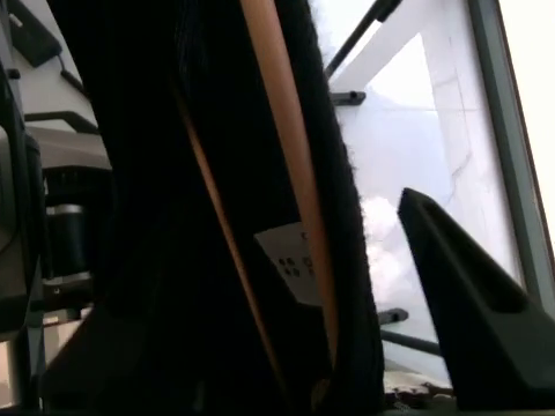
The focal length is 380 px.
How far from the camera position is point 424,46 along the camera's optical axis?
1348mm

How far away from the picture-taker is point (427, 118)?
130.8cm

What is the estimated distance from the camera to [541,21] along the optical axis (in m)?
1.257

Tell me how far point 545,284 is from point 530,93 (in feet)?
2.146

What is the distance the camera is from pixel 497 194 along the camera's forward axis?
4.294 ft

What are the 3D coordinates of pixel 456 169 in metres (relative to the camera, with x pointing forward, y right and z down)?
(1.296, 0.612, -0.132)

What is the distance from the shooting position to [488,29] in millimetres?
1376

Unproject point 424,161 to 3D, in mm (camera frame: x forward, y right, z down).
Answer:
(1278, 499, -158)

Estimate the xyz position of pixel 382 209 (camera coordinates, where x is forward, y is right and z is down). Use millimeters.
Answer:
(1220, 338, 6)

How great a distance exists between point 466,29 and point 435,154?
52.0cm

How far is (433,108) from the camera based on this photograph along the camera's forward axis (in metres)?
1.318

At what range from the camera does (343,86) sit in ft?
4.139

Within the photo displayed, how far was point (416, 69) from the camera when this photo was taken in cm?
132.8

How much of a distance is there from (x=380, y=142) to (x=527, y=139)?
52.7cm

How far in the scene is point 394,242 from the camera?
1.209 metres

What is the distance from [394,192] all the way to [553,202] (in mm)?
532

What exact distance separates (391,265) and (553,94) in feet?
2.552

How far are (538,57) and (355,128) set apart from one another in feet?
2.206
